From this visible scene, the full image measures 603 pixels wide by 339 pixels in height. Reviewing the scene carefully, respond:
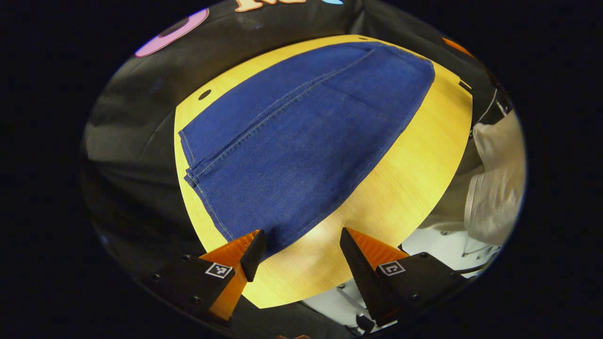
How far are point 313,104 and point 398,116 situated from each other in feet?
0.472

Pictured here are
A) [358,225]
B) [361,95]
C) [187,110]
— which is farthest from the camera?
[187,110]

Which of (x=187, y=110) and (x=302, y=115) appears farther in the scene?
(x=187, y=110)

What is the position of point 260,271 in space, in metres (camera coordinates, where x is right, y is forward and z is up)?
(-0.056, 0.156, -0.152)

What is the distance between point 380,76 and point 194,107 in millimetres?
517

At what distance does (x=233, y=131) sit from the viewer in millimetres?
243

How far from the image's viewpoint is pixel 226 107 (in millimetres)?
279

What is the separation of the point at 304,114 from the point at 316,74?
15.6 centimetres

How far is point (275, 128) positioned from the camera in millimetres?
224

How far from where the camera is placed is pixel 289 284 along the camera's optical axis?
0.471 feet

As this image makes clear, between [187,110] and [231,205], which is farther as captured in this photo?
[187,110]

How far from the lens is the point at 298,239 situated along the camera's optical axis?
0.534ft

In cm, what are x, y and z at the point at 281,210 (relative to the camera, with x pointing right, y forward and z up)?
(-2.5, 17.7, -5.2)

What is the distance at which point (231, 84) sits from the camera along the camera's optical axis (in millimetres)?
343

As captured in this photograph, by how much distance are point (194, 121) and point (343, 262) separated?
448 millimetres

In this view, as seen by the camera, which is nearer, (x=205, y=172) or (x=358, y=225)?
(x=358, y=225)

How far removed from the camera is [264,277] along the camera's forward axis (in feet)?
0.500

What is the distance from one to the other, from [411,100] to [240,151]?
0.323 meters

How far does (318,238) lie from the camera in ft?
0.528

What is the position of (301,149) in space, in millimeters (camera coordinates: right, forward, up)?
(0, 202, 36)

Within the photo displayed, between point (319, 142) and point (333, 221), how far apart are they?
11.8 cm

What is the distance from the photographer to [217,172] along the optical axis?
214 mm

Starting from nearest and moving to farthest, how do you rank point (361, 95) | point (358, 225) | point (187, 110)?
point (358, 225)
point (361, 95)
point (187, 110)
